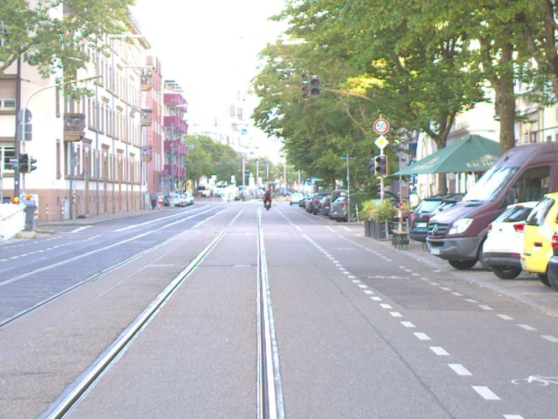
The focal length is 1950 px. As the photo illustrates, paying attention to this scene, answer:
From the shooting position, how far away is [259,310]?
25509 millimetres

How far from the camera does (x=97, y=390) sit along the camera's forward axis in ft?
49.8

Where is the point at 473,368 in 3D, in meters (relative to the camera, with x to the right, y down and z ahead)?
(1.74, 1.41, 17.43)

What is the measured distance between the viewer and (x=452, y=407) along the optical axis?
47.0 ft

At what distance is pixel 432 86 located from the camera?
58.6 m

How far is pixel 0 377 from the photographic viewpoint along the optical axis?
53.8ft

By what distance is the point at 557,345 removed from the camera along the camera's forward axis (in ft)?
67.1

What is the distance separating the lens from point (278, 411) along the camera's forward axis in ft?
45.4

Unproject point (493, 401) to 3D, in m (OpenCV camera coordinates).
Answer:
(1.61, 1.43, 14.65)

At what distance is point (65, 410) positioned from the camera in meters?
13.8

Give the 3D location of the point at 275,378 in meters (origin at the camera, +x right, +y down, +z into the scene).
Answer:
(-0.03, 1.41, 16.38)

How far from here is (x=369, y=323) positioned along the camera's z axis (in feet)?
76.4
